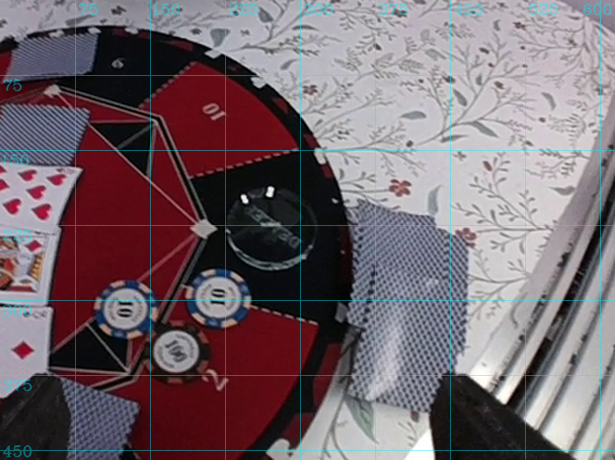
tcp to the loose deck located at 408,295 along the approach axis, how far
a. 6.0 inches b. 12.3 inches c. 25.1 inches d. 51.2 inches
a
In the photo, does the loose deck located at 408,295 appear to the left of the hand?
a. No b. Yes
a
